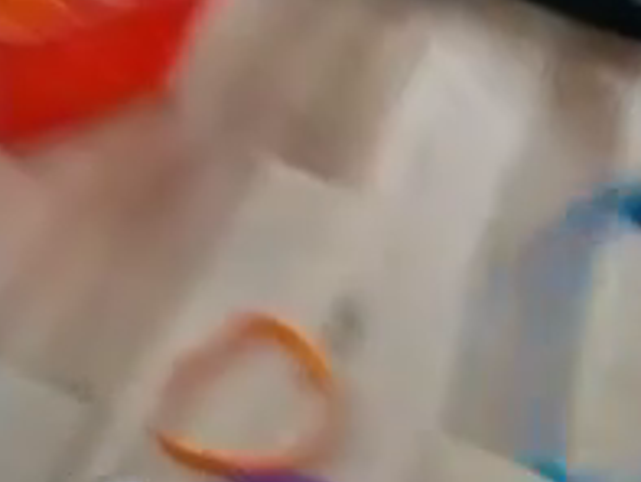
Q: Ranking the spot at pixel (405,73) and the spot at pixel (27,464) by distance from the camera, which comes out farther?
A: spot at pixel (405,73)
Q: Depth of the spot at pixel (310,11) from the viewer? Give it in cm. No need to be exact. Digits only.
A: 51
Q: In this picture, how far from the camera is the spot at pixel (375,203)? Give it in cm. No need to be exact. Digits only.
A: 41
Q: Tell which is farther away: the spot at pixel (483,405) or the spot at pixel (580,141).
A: spot at pixel (580,141)
